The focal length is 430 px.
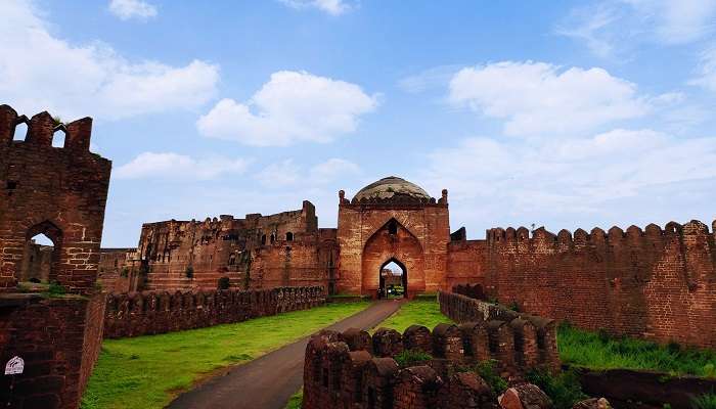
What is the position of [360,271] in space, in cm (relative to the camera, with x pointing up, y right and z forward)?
(-467, 18, 3019)

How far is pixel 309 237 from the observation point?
1296 inches

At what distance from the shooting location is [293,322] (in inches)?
737

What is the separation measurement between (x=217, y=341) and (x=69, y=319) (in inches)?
288

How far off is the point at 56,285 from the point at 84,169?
7.40ft

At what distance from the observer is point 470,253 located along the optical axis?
2922 centimetres

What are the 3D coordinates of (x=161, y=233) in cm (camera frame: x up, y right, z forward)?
(-288, -1947, 4284)

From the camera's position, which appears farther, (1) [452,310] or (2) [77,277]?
(1) [452,310]

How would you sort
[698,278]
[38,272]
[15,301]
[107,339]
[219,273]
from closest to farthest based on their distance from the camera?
[15,301] < [107,339] < [698,278] < [38,272] < [219,273]

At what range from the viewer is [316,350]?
23.0 ft

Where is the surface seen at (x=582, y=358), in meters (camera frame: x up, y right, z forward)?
(-3.99, 5.81, 11.22)

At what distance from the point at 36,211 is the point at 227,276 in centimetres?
2925

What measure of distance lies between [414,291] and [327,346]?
24.7m

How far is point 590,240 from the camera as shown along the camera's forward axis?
1833 centimetres

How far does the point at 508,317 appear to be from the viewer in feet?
32.1

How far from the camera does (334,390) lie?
20.5 ft

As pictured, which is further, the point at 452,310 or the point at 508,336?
the point at 452,310

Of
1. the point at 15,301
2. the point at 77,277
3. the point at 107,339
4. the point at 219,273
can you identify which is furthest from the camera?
the point at 219,273

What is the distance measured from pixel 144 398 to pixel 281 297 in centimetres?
1547

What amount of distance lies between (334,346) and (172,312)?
1137 centimetres

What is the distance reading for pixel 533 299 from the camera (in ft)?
64.3

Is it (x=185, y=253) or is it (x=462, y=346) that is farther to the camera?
(x=185, y=253)

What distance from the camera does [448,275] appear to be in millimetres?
29391
